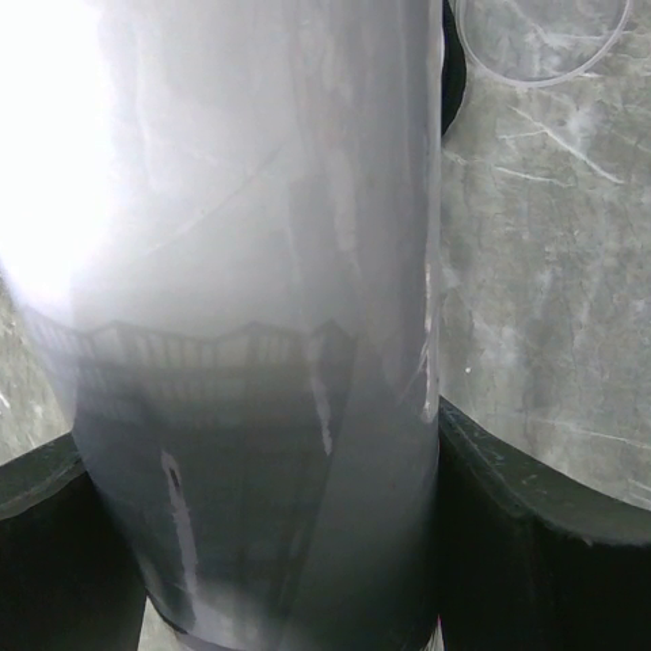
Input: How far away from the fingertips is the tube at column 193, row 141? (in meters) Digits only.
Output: 0.100
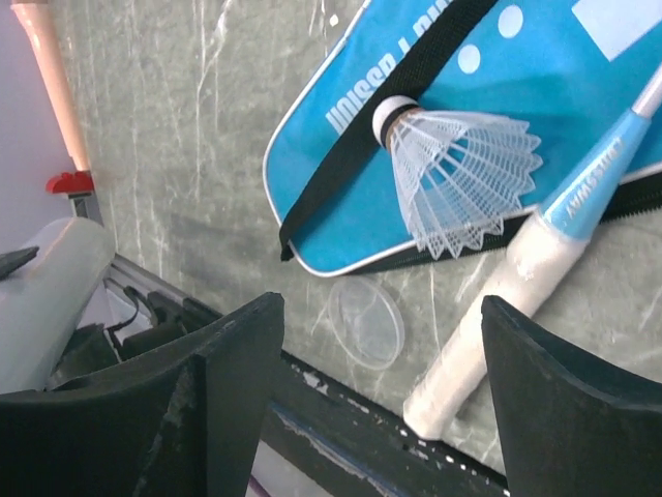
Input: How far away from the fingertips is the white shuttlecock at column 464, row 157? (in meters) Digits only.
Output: 0.065
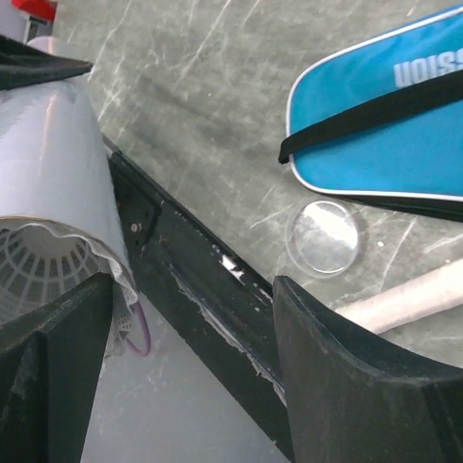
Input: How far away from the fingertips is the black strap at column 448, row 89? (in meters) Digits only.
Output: 0.216
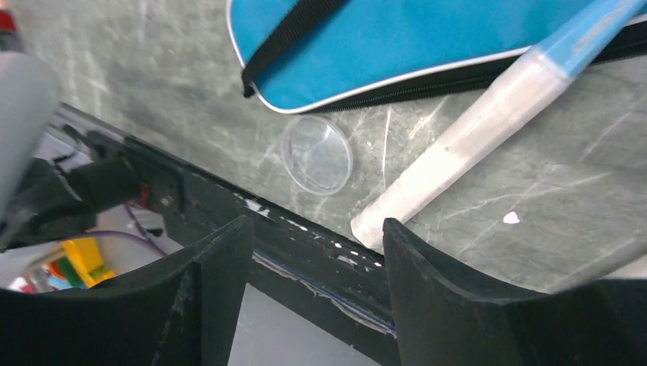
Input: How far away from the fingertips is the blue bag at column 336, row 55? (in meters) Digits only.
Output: 0.117
